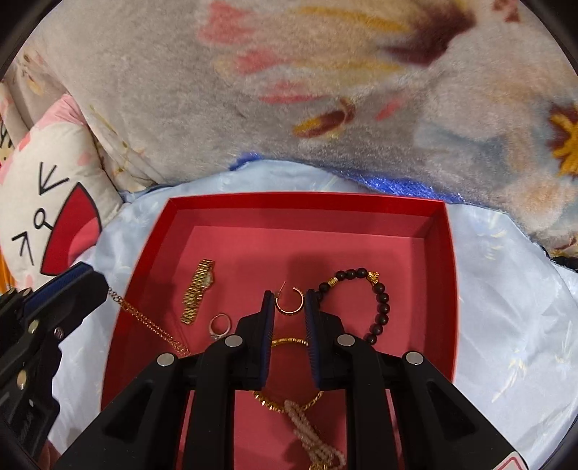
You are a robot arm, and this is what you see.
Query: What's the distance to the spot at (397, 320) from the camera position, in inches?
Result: Around 5.5 inches
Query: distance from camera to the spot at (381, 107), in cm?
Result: Around 11.2 centimeters
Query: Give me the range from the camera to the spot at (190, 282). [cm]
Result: Around 19.8 centimeters
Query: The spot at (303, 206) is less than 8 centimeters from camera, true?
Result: No
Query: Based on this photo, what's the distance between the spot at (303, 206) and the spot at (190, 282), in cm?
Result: Around 12.9 centimeters
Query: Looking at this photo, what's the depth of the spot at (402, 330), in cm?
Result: Around 13.5 centimeters
